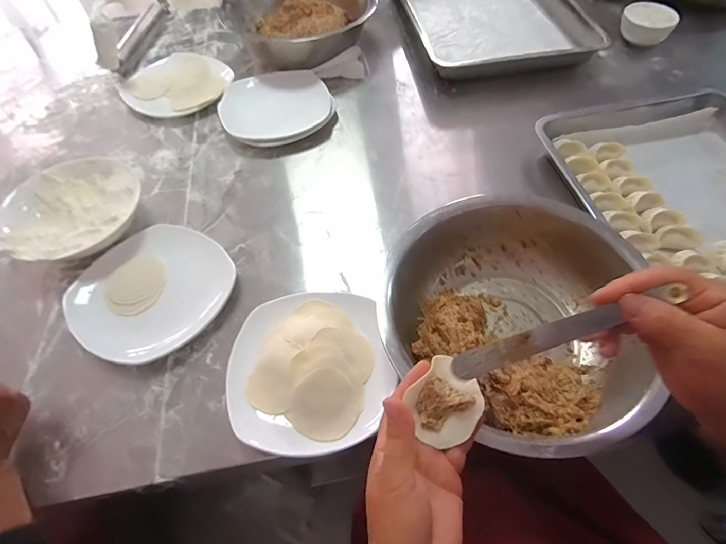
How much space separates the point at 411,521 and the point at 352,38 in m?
0.791

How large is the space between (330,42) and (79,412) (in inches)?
27.02

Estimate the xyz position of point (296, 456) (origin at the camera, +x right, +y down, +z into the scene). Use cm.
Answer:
(-6.3, 17.7, 40.0)

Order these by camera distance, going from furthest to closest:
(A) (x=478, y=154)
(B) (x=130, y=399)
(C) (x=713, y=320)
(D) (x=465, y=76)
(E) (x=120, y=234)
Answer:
(D) (x=465, y=76), (A) (x=478, y=154), (E) (x=120, y=234), (B) (x=130, y=399), (C) (x=713, y=320)

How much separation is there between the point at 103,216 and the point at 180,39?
52.7 centimetres

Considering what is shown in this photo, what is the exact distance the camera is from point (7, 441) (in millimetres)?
418

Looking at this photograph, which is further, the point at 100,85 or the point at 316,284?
the point at 100,85

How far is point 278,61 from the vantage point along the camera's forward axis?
0.761 metres

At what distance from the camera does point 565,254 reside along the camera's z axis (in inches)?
18.75

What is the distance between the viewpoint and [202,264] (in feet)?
1.781

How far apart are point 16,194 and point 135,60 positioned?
39.8cm

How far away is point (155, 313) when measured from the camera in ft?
1.694

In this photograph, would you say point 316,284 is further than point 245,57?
No

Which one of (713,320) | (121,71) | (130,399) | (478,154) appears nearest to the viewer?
(713,320)

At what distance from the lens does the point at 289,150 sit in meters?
0.676

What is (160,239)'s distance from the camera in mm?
562

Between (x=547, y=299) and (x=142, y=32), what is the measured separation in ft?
2.972

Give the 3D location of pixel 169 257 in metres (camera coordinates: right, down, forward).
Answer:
(-0.249, -0.019, 0.552)

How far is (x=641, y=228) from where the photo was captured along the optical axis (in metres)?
0.523

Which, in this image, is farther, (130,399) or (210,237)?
(210,237)

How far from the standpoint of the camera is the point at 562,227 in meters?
0.466

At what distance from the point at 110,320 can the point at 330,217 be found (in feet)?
0.967

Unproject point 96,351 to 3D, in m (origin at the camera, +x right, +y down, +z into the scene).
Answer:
(-0.297, 0.090, 0.485)
